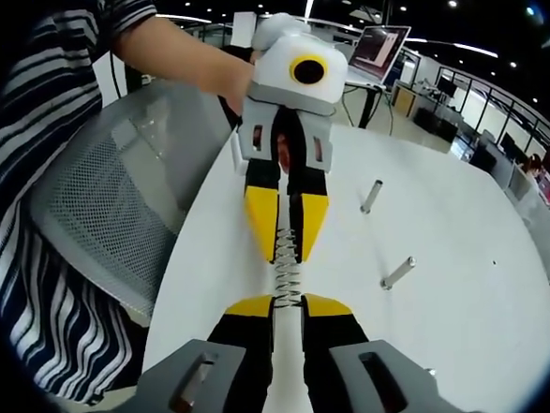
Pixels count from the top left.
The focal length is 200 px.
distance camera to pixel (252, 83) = 13.9 cm
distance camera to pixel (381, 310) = 17.5 cm
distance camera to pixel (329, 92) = 13.6 cm
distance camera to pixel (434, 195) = 34.0 cm
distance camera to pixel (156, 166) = 26.4 cm
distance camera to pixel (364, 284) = 20.0 cm
